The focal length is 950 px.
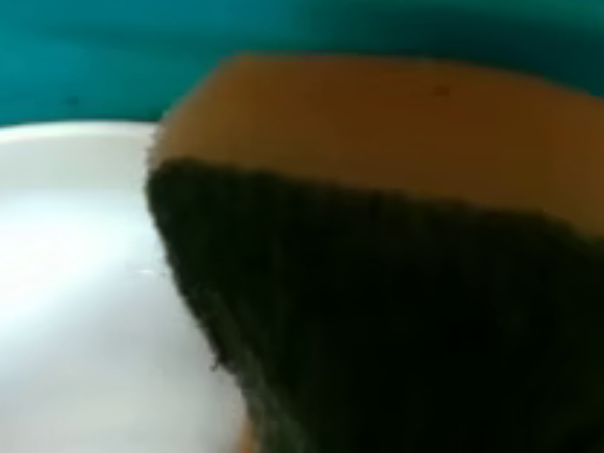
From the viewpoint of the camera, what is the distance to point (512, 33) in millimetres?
114

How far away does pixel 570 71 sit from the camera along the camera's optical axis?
116 mm

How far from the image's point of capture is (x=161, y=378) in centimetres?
13.2

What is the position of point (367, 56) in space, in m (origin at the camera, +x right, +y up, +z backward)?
(0.008, 0.021, -0.117)

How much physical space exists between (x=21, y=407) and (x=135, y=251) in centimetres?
3.0

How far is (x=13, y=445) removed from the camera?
0.450 ft

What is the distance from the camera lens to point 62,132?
0.403ft

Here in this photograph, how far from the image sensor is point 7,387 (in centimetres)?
13.6

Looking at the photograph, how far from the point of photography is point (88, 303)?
13.2 centimetres

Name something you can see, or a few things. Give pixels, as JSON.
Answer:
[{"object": "yellow-and-green sponge", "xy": [442, 347]}]

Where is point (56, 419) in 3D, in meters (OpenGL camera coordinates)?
(-0.035, -0.027, -0.136)

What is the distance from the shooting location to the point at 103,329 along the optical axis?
5.20 inches
